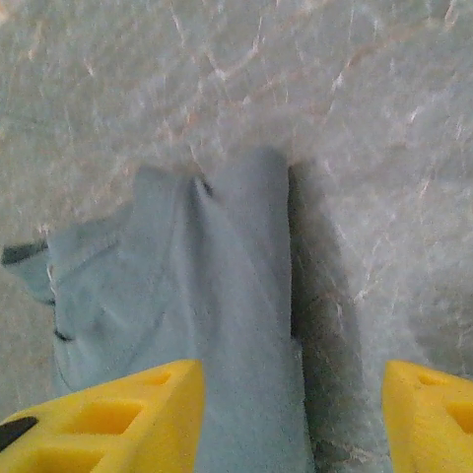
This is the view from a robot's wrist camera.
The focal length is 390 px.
Operator check: the grey cloth located at (180, 276) left or right of TCP?

left

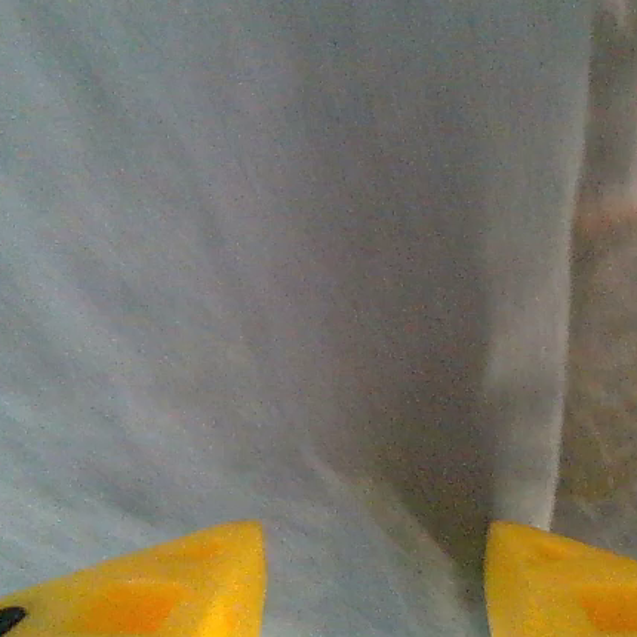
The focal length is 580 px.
Operator check: the grey cloth located at (231, 231) left or right of TCP?

left

